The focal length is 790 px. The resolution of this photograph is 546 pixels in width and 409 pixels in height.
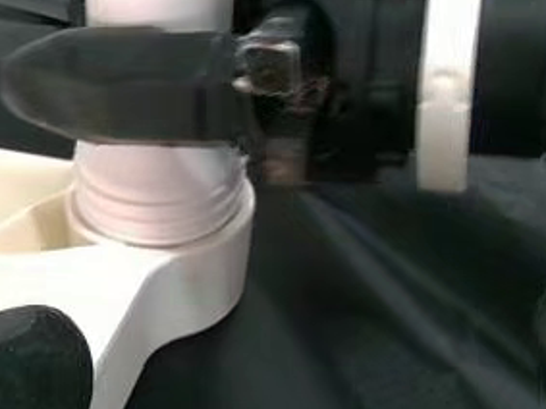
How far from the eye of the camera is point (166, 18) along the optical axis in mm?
174

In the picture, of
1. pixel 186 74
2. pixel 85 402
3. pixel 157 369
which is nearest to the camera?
pixel 85 402

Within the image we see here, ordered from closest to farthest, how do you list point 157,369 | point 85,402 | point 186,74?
point 85,402, point 186,74, point 157,369

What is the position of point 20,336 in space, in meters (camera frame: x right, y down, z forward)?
(-0.028, 0.015, 0.085)

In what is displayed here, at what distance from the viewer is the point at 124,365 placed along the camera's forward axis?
0.634 ft

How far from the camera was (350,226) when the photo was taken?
0.262 meters

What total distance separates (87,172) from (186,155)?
0.029 meters

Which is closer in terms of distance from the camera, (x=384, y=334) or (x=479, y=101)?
(x=479, y=101)

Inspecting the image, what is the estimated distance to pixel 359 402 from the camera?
206mm

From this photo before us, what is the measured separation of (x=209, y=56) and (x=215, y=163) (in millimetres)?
51

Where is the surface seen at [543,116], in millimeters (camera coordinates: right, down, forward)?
(55, -18, 164)

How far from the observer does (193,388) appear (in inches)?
8.01

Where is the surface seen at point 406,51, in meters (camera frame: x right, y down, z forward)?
(0.028, -0.032, 0.165)

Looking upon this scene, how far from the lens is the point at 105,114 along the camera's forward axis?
6.51 inches

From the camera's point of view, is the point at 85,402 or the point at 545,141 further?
the point at 545,141

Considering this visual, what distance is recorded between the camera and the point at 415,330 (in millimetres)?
230

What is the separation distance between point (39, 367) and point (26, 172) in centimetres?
16.0

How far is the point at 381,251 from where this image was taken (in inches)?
10.08

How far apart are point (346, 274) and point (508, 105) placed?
0.094 m

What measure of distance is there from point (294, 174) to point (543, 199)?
0.457 feet

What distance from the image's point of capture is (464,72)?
0.520ft

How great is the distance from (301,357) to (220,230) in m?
0.041
